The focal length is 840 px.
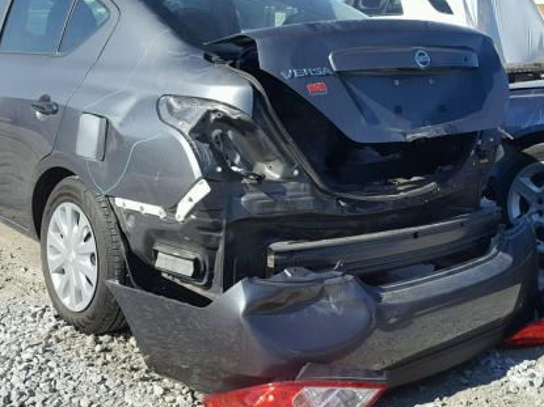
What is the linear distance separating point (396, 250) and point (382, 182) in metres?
0.31

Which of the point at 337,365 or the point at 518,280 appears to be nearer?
the point at 337,365

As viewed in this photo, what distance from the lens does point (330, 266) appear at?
10.4 feet

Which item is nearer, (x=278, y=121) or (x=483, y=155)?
(x=278, y=121)

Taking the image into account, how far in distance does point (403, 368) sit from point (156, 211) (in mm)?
1110

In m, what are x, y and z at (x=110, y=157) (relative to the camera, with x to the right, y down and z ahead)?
(-0.65, -0.18, 3.37)

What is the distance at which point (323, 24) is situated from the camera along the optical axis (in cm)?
330

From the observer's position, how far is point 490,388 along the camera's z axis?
352cm

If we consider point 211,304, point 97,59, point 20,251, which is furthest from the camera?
point 20,251

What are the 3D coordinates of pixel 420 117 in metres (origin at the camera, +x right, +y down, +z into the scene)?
(0.59, -0.35, 3.37)

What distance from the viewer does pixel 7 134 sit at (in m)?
4.16

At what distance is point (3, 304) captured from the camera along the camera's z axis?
4222 millimetres

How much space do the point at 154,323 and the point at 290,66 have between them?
1079 mm

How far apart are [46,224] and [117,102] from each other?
86 cm

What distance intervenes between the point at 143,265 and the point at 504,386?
157 centimetres

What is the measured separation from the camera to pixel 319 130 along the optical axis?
336 cm

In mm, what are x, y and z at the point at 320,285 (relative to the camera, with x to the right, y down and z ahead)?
(173, 294, 3022)

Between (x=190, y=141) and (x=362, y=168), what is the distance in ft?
2.70

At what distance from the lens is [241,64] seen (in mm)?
3186

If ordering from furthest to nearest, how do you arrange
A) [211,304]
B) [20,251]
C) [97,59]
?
1. [20,251]
2. [97,59]
3. [211,304]

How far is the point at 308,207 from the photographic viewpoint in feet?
10.3

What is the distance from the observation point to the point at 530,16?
12028 mm
